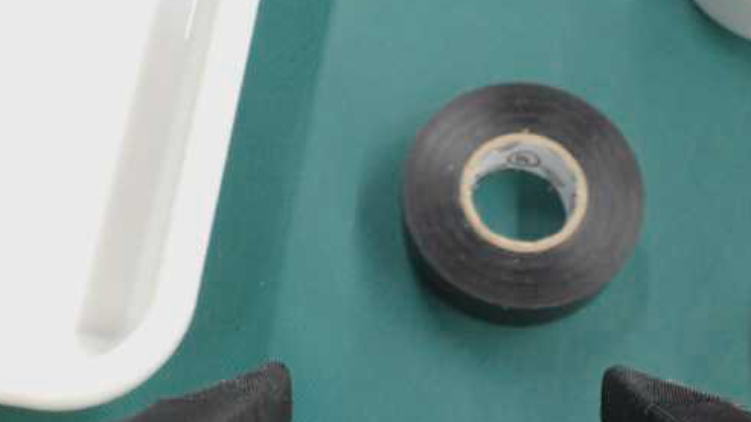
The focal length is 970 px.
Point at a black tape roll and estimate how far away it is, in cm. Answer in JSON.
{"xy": [540, 130], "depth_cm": 28.3}
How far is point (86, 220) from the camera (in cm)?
28.5
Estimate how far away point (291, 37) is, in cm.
30.5
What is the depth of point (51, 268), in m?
0.281
